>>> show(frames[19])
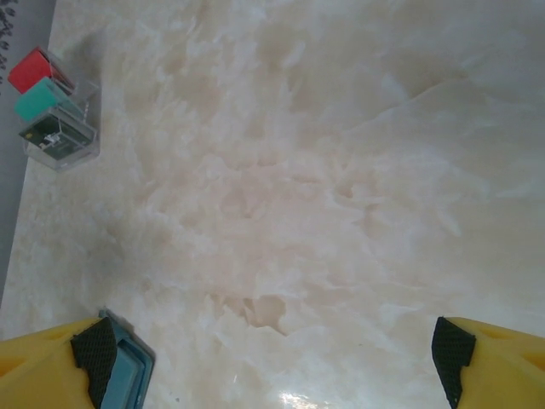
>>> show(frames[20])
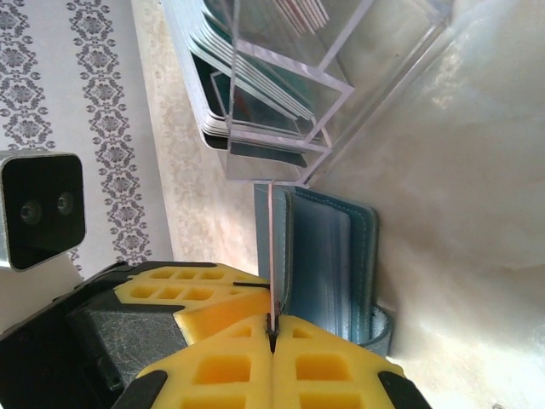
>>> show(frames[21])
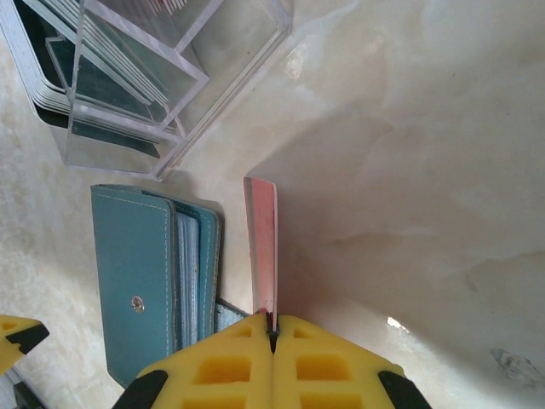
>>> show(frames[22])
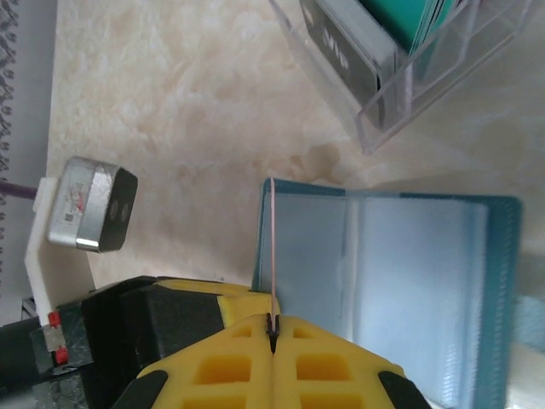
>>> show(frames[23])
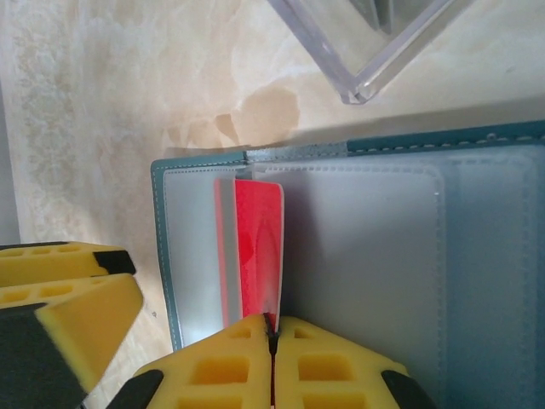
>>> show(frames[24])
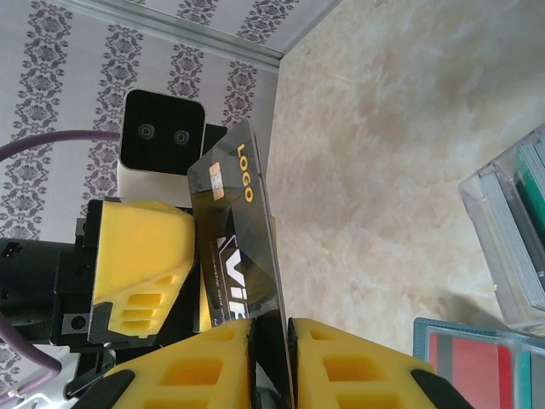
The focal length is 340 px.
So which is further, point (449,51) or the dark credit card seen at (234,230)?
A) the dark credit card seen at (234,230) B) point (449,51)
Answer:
B
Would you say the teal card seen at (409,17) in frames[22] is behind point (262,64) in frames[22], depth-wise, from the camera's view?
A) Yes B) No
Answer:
B
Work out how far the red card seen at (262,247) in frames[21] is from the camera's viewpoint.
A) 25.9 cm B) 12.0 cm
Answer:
B
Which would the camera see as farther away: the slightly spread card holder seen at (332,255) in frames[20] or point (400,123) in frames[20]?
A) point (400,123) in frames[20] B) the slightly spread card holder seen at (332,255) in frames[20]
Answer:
B
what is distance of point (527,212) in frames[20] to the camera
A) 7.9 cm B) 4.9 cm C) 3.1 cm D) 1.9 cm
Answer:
A
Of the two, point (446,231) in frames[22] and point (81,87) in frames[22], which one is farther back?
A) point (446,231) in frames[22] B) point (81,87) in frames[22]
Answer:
B
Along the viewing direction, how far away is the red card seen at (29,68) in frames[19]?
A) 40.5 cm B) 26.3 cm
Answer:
A
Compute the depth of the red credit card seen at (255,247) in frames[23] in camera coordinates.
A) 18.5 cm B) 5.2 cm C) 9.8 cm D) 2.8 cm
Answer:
C
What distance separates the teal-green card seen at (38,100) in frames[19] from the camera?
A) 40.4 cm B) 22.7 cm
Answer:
A
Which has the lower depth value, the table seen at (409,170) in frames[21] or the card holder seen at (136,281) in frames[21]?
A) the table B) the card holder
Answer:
A
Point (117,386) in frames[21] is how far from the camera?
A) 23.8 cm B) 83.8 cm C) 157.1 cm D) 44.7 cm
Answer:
A
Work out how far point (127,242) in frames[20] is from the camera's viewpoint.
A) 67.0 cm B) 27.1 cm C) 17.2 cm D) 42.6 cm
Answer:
A
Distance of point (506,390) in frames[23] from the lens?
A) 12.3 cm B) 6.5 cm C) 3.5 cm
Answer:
B
